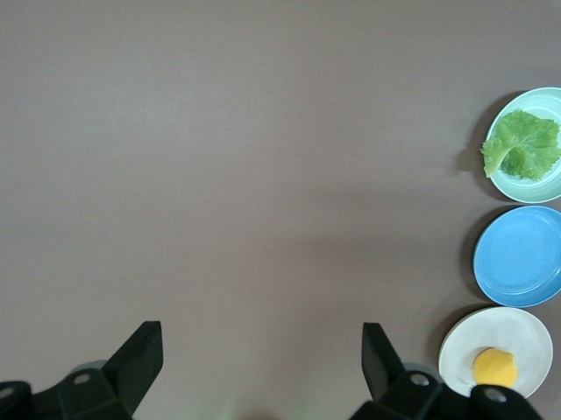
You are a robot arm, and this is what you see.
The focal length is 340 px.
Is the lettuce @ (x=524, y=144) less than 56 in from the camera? yes
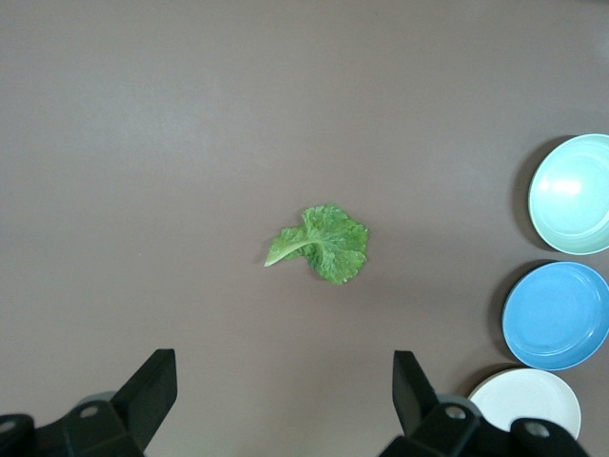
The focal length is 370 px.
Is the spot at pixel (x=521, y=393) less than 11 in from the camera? no
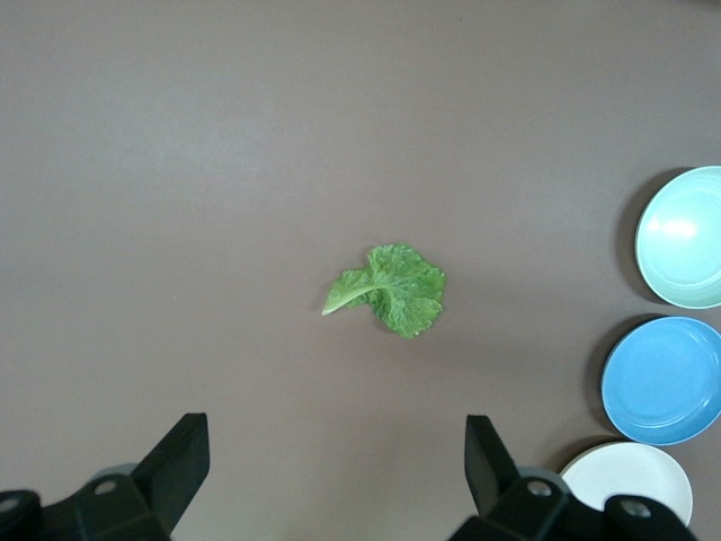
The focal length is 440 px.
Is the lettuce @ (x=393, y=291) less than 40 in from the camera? yes
